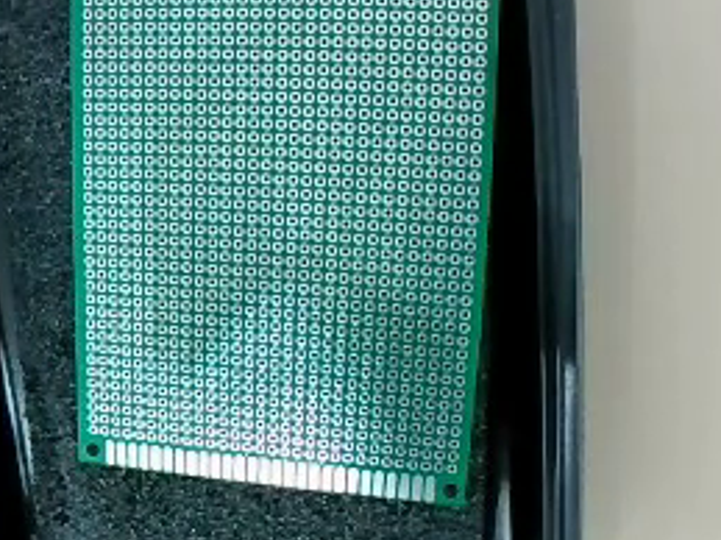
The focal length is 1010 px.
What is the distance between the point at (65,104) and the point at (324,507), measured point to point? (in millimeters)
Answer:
~97 millimeters
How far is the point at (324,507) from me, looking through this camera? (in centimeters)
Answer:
~20.1 centimeters
